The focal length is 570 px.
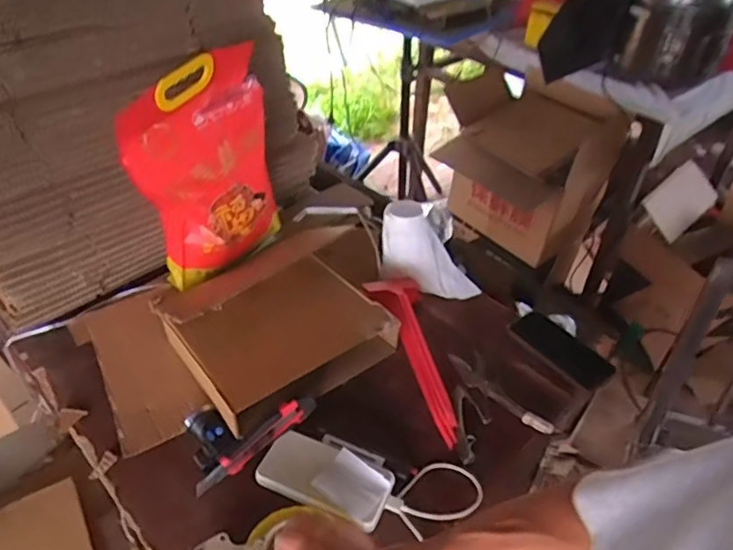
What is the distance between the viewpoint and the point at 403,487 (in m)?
0.72

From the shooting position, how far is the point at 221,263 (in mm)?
981

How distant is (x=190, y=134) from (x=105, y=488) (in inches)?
19.75

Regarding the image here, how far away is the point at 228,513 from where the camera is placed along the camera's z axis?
0.69m

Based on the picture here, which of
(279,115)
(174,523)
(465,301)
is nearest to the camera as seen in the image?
(174,523)

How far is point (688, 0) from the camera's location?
1627 millimetres

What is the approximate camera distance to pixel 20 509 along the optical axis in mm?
721

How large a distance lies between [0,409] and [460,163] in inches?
62.46

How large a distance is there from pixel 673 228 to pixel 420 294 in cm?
152.0

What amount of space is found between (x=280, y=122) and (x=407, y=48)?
1.39m

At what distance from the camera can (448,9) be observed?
2.10 metres

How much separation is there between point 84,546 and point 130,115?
0.56m

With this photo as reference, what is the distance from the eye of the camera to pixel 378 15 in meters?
2.16

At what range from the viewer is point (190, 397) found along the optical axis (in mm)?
822

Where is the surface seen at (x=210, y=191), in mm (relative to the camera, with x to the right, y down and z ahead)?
(-248, -132, 894)

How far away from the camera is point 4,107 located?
2.530 feet

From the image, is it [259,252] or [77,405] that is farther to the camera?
[259,252]

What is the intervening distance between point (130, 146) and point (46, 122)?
0.15 meters

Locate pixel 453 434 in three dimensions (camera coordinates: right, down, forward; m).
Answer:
(0.117, 0.216, 0.773)

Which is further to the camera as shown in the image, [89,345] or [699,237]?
[699,237]

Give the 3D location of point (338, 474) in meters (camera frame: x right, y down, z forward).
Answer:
(-0.035, 0.246, 0.701)

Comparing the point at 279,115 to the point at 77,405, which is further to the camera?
the point at 279,115

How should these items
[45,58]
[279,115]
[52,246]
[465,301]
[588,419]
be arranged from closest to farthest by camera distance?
1. [45,58]
2. [52,246]
3. [465,301]
4. [279,115]
5. [588,419]
